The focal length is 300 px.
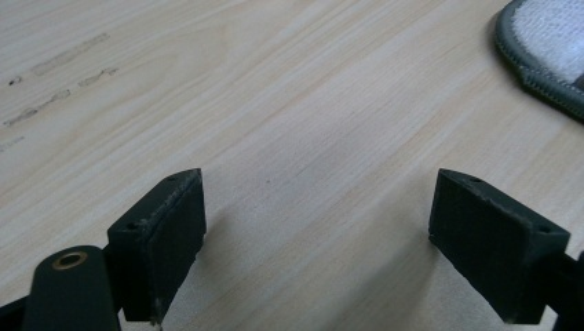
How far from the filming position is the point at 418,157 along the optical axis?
120 millimetres

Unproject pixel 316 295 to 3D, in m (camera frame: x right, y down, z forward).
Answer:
(0.008, 0.043, 0.098)

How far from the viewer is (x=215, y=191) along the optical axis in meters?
0.12

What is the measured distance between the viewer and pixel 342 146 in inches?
4.83

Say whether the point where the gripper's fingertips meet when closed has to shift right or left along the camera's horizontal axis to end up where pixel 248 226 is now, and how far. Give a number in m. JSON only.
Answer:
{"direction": "left", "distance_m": 0.026}

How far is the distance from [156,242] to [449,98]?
0.13 m

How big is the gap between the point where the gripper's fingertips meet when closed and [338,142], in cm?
2.1

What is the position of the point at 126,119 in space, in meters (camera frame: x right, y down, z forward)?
(-0.073, -0.020, 0.131)

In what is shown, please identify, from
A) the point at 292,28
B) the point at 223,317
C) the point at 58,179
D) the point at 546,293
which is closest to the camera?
the point at 546,293

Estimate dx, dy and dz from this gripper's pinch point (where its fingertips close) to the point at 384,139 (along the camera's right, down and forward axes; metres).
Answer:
(0.028, -0.017, 0.011)

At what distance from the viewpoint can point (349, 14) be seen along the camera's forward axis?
160 millimetres

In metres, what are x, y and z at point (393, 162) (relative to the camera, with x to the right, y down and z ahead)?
(0.041, -0.001, 0.119)

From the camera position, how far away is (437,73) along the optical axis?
140 millimetres

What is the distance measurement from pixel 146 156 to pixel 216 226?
4.4cm

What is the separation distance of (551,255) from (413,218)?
0.05 metres

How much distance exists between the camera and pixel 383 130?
0.13 meters

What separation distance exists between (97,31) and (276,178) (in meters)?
0.13

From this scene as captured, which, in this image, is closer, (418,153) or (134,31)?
(418,153)

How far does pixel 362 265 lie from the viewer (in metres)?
0.10

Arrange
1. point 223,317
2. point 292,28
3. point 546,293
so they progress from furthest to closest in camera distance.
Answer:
1. point 292,28
2. point 223,317
3. point 546,293

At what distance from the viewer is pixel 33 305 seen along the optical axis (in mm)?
48

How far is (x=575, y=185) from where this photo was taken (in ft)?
0.37

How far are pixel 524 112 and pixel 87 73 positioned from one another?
0.664 feet

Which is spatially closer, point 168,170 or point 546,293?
point 546,293

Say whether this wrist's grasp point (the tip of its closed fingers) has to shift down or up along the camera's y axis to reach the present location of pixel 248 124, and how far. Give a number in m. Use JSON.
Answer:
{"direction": "up", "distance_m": 0.024}

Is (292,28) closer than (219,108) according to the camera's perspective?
No

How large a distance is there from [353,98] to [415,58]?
4.1cm
